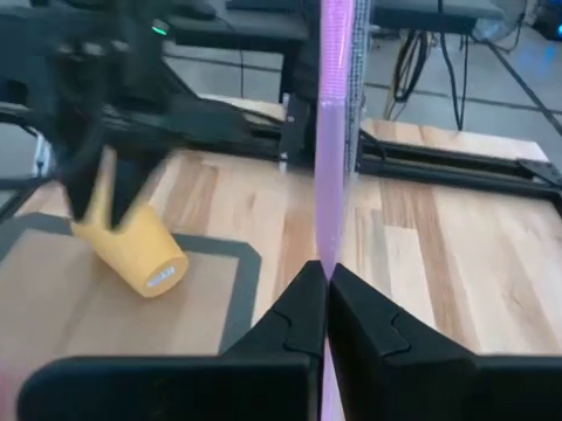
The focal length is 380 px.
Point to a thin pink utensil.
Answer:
(336,129)

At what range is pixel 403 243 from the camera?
47.7 cm

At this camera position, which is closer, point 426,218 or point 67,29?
point 67,29

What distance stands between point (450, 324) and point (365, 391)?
378mm

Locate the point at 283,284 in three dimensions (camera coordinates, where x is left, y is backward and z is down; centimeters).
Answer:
(-0.3, -41.8, 8.1)

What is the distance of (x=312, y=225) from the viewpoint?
19.21 inches

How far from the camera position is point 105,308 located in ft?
1.241

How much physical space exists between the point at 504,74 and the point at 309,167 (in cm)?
342.9

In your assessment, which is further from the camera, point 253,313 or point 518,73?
point 518,73

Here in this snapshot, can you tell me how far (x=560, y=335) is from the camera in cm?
39.7

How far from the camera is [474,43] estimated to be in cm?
365.3

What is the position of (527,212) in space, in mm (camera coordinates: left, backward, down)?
(-360, -544, 2)

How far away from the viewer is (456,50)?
345.9cm

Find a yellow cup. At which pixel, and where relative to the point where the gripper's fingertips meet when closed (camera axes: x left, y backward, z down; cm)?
(142, 254), offset (14.6, -26.0, 2.3)

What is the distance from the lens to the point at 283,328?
6.7cm

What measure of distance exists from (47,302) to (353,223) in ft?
1.160

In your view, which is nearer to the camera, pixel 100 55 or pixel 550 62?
pixel 100 55

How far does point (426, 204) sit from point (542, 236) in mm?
158

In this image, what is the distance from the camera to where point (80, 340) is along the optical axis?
0.352 meters
